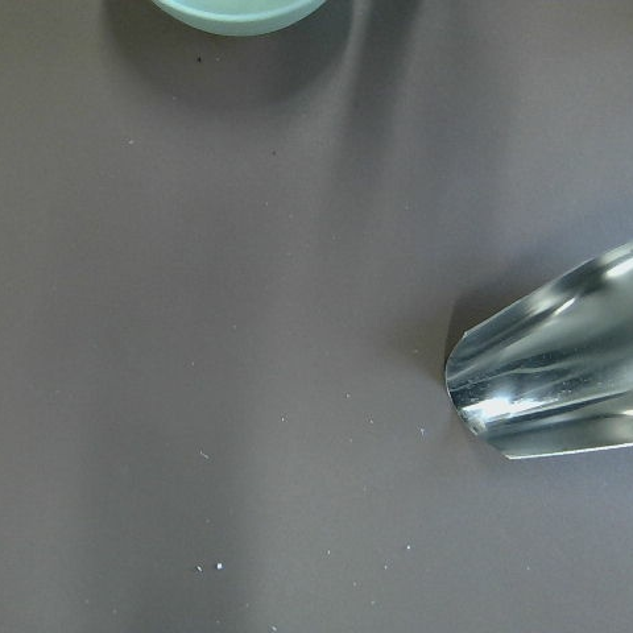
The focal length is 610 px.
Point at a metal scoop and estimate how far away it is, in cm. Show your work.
Location: (584, 358)
Opposite edges: (562, 275), (585, 451)
Span in the image = √((585 - 562)² + (451 - 275)²) = 177 px
Real span ≈ 8.9 cm
Depth = focal length · real span / span in the image = 610 · 8.9 / 177 = 30.7 cm
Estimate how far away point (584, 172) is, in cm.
32.5
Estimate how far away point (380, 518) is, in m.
0.33
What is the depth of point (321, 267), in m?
0.33
